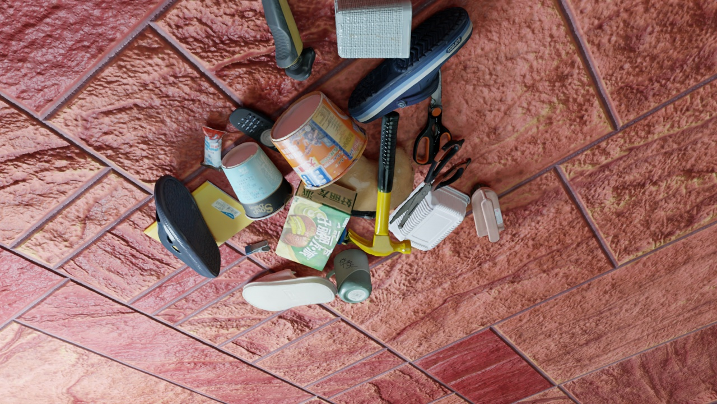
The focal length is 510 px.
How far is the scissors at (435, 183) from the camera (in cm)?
104.9
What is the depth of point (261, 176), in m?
0.923
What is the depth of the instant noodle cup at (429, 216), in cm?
114.8
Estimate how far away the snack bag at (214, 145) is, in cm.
96.2
